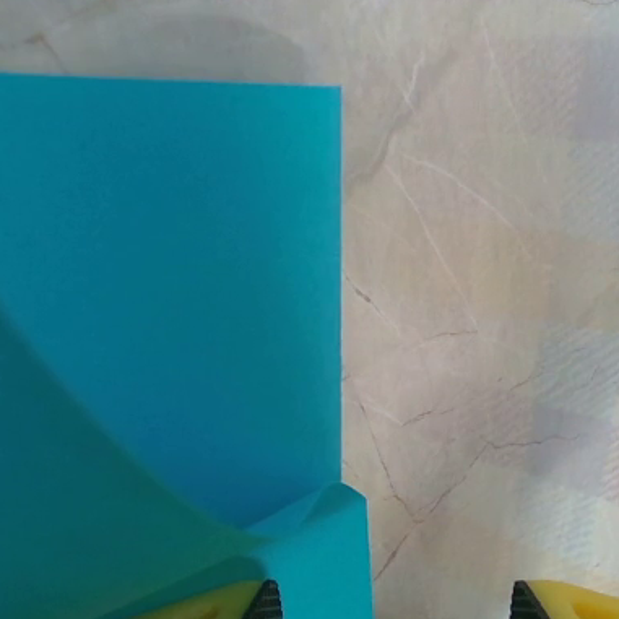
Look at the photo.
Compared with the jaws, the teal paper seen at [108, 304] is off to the left.
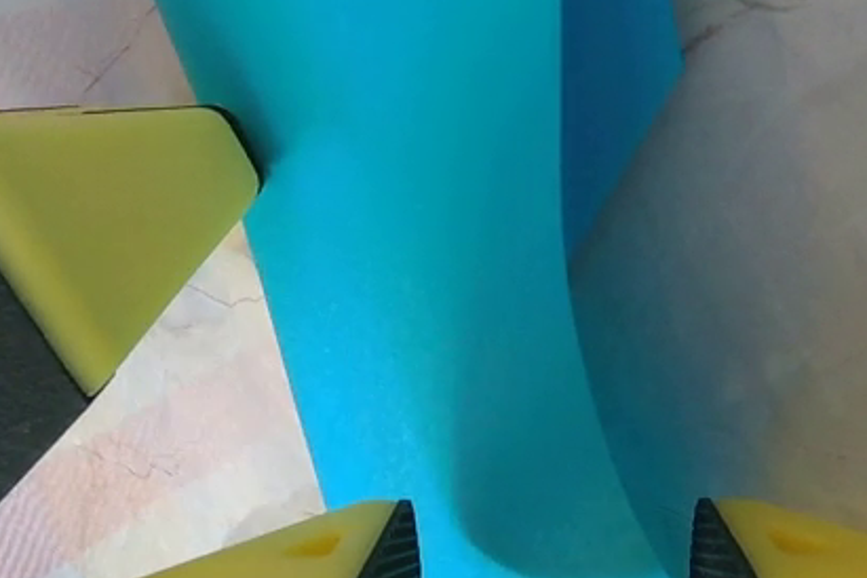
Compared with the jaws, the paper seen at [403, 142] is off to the left.
